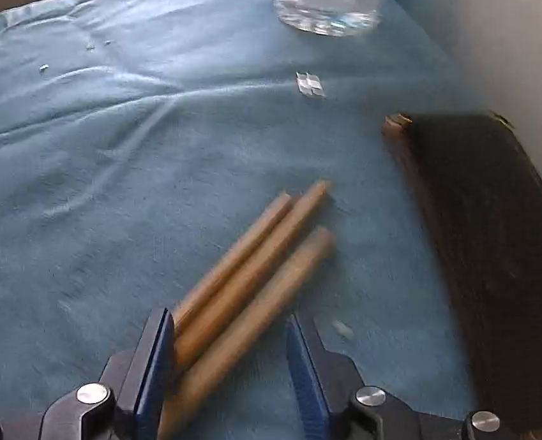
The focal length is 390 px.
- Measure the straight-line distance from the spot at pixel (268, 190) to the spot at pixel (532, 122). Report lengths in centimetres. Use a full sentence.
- Measured in 3D, the distance from the spot at pixel (268, 190) to the spot at pixel (532, 122) is 27.9 cm.
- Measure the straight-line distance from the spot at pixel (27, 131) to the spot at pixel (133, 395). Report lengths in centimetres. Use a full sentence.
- Measured in 3D, the distance from the spot at pixel (27, 131) to the spot at pixel (133, 395) is 18.3 cm.
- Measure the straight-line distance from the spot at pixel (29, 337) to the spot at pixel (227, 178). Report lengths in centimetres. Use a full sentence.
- Measured in 3D, the distance from the spot at pixel (29, 337) to the spot at pixel (227, 178) is 10.8 cm.
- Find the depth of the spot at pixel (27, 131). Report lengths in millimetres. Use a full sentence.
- The distance between the lens and the spot at pixel (27, 131) is 189 mm.
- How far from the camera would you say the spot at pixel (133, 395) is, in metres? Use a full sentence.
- From where the picture was taken, the spot at pixel (133, 395) is about 0.073 m away.
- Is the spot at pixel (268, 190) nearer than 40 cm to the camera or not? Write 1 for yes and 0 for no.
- 1
